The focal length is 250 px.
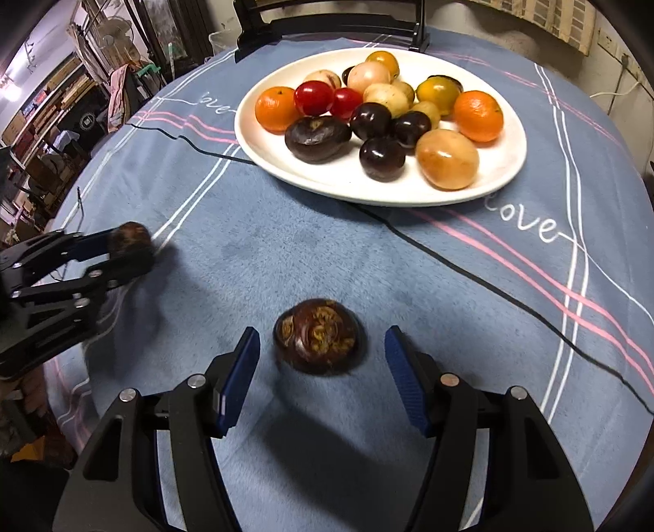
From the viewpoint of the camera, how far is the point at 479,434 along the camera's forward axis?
0.094 meters

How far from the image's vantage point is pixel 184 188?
0.208 m

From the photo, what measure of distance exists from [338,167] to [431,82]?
124 millimetres

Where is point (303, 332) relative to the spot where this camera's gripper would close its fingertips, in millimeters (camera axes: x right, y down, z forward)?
(-11, -5, -11)

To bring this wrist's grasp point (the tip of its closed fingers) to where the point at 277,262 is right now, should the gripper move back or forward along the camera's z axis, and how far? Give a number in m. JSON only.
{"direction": "forward", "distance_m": 0.031}

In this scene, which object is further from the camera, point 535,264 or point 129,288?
point 129,288

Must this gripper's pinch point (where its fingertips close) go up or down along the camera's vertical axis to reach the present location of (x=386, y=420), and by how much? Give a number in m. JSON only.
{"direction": "down", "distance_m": 0.042}

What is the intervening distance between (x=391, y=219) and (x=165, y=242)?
182 millimetres

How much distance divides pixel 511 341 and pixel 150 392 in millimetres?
236

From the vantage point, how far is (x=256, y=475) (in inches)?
4.08

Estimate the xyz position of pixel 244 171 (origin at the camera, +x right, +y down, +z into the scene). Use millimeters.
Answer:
(-69, -83, 199)

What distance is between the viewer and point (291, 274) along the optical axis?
15.5cm

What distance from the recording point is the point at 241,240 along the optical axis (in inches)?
6.76

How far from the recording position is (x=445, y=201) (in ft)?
0.397

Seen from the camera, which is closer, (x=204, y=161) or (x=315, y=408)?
(x=315, y=408)

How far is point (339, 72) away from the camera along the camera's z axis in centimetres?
23.1

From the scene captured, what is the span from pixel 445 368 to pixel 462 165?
11.9cm

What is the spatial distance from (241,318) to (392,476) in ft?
0.419

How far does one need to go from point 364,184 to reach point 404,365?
0.120 m

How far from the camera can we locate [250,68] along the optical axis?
30.5 cm

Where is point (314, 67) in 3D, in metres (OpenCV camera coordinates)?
(-0.012, -0.234, 0.226)

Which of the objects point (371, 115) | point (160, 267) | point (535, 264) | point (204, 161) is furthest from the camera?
point (204, 161)

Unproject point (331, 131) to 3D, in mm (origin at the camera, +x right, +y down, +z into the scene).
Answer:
(5, -96, 159)

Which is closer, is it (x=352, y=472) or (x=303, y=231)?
(x=352, y=472)

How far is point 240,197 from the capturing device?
0.191 meters

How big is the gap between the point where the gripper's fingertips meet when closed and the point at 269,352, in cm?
3.5

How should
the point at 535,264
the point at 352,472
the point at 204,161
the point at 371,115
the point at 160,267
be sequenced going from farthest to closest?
the point at 204,161 > the point at 160,267 > the point at 371,115 > the point at 535,264 > the point at 352,472
